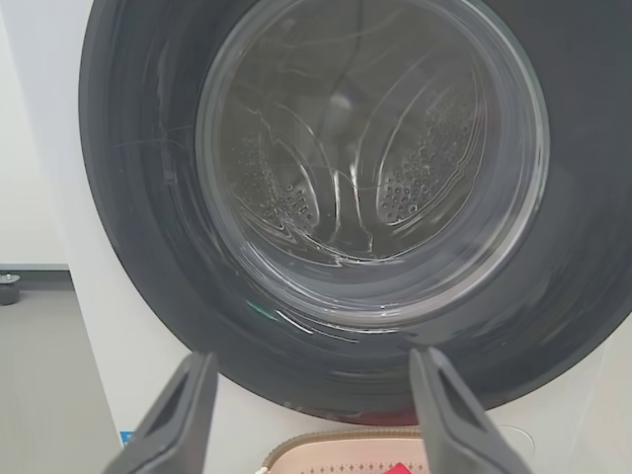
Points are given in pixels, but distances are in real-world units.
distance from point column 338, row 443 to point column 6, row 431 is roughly 51.7 centimeters
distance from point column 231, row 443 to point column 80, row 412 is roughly 33.6 centimeters
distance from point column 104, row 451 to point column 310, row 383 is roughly 39.2 centimeters
